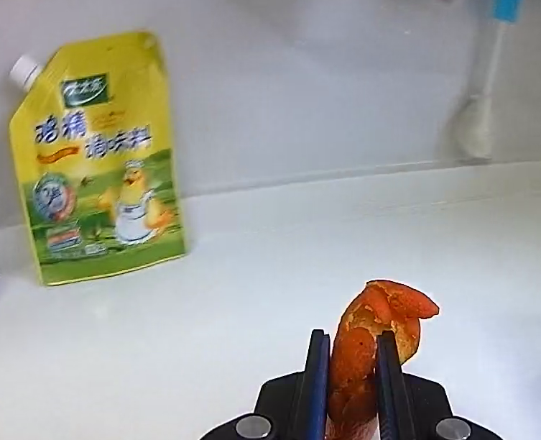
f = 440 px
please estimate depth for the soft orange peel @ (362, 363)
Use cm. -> 10.7 cm, roughly.
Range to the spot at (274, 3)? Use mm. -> About 302 mm from the camera.
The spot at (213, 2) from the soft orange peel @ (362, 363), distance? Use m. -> About 0.275 m.
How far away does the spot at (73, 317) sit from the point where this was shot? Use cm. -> Around 29.0 cm.
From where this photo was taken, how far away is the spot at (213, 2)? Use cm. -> That's 29.1 cm.
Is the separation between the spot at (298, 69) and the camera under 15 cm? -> Nope
